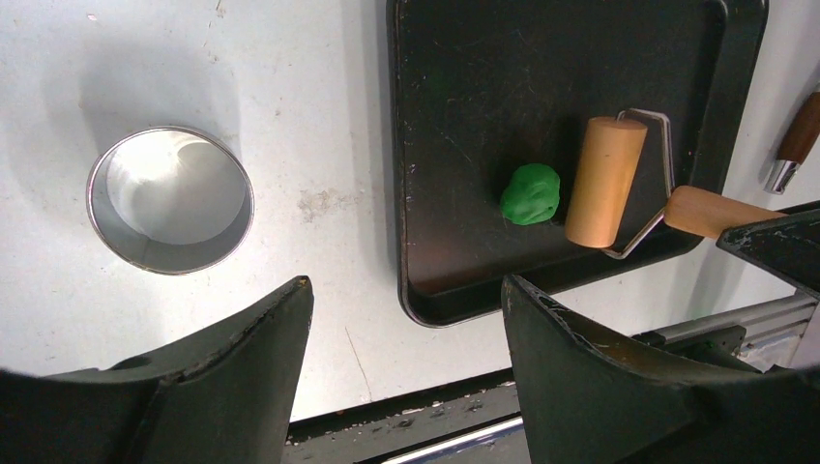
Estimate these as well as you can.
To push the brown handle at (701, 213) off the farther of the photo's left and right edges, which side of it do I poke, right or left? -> right
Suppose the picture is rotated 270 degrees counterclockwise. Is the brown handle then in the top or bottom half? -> bottom
